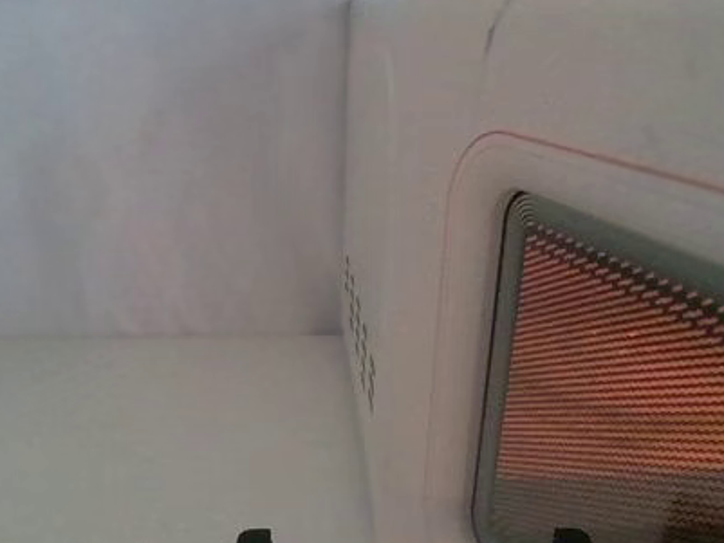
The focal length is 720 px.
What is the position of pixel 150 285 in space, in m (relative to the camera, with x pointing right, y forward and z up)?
(-0.163, 0.556, -0.011)

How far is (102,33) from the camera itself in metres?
0.493

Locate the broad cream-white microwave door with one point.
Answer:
[654,343]

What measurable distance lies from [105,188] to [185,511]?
0.844 feet

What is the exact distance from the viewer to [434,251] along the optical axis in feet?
0.816

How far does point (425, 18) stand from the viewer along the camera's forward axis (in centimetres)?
23.9

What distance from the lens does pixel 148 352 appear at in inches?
21.39

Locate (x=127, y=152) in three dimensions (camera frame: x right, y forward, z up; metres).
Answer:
(-0.169, 0.521, 0.086)

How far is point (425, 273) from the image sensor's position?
0.255 m

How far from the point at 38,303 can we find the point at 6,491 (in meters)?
0.197

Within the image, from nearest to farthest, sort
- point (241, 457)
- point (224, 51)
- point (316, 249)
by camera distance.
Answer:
point (241, 457) → point (224, 51) → point (316, 249)

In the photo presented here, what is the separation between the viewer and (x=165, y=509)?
1.255ft

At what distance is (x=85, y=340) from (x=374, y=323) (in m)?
0.306

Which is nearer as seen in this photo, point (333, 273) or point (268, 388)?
point (268, 388)

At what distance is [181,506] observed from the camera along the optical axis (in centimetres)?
38.5

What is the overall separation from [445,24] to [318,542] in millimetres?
262

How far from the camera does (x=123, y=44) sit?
496 mm

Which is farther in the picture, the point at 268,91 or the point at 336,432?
the point at 268,91
